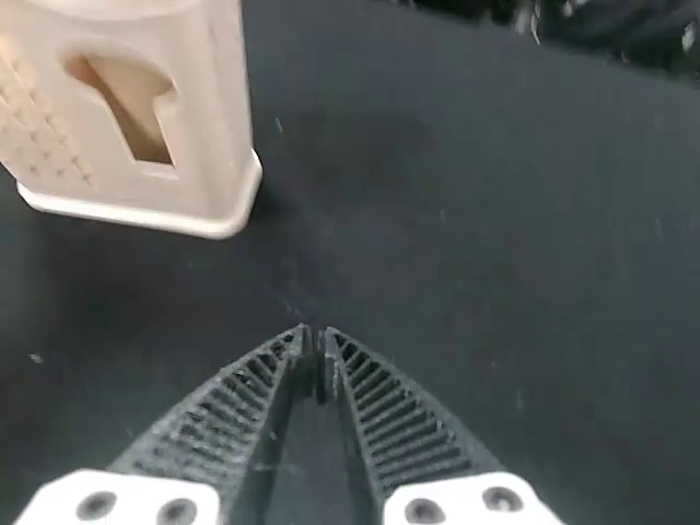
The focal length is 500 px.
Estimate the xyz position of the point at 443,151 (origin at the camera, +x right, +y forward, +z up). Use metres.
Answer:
(0.064, 0.321, 0.067)

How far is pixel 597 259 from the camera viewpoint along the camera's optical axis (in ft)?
0.961

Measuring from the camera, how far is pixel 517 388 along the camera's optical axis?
262 millimetres

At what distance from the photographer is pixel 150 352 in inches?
10.34

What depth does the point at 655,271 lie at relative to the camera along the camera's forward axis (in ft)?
0.953

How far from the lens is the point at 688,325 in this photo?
0.277 m

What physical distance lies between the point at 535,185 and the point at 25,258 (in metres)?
0.306

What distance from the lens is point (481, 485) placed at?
7.7 centimetres

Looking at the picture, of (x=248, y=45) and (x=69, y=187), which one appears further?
(x=248, y=45)

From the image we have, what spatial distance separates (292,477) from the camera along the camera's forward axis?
0.789 feet

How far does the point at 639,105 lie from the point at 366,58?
189 mm

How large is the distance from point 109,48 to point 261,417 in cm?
16.2

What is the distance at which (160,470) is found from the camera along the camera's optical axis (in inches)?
3.20

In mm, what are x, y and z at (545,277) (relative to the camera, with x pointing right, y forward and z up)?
(116, 288, -13)

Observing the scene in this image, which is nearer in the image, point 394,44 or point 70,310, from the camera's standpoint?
point 70,310

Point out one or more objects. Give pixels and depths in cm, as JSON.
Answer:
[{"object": "basket", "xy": [131, 119], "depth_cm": 23.2}]

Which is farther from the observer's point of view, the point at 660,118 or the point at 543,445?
the point at 660,118

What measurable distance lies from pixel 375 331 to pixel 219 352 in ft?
0.277
